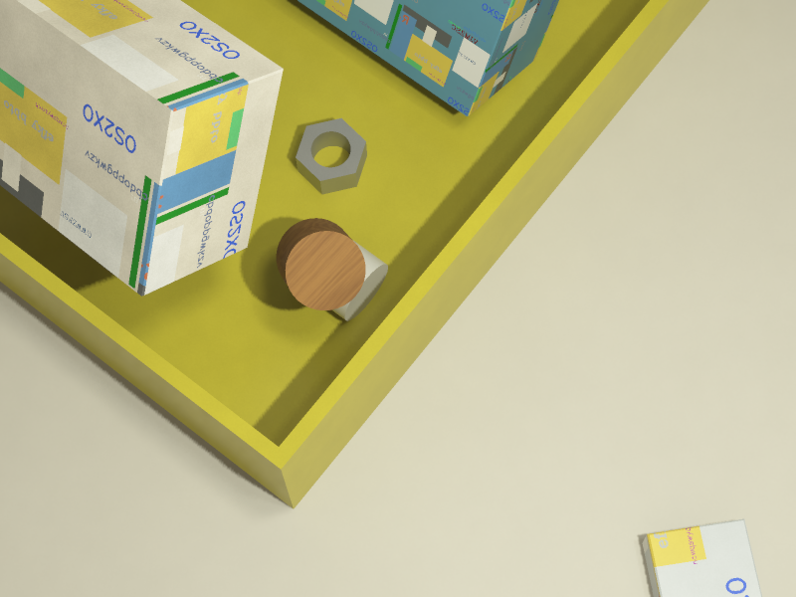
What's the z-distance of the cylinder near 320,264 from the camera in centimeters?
77.4

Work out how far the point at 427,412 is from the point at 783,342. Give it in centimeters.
18.1

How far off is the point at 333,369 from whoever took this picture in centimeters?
83.2

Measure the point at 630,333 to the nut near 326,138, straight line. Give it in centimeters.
18.5

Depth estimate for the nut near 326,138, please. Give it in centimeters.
86.7

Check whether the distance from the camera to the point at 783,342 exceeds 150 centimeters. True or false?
false

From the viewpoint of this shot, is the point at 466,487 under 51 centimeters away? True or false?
false

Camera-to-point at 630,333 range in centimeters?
83.9

